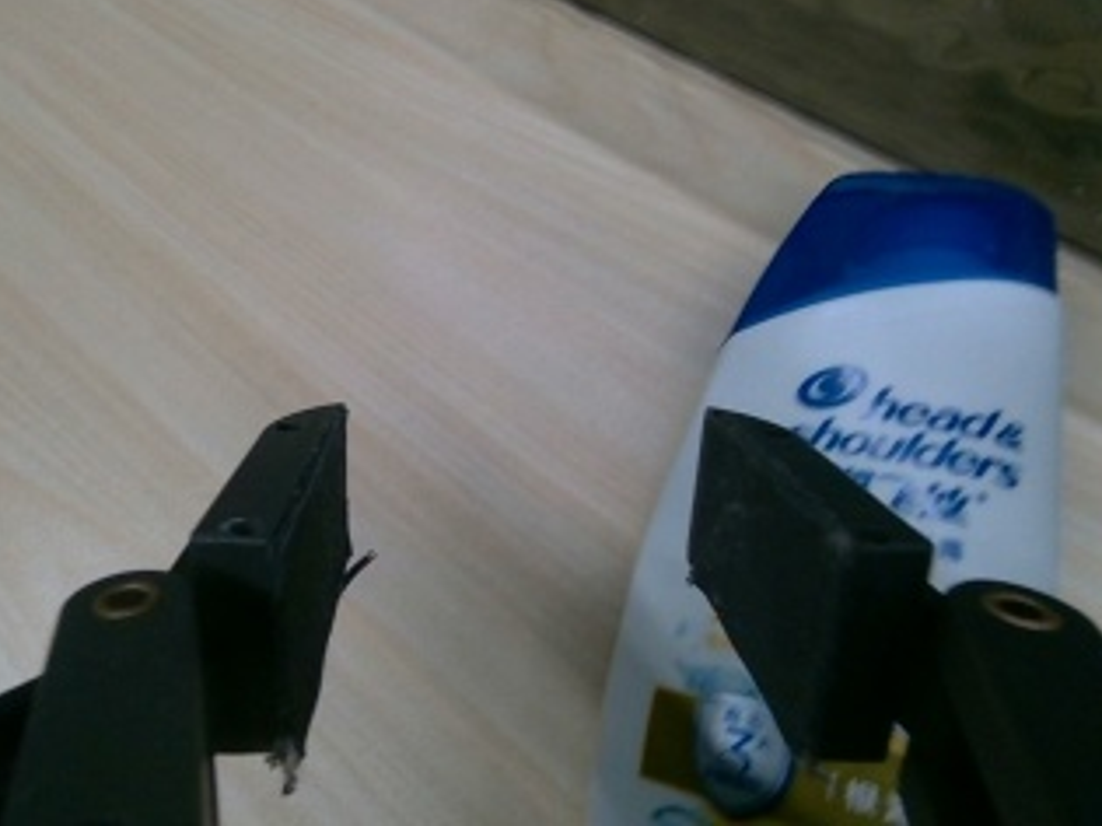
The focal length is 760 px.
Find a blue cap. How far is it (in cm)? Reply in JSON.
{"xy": [897, 229], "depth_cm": 13.1}
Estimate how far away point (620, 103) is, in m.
0.191
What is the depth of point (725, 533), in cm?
8.8
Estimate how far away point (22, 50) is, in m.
0.231
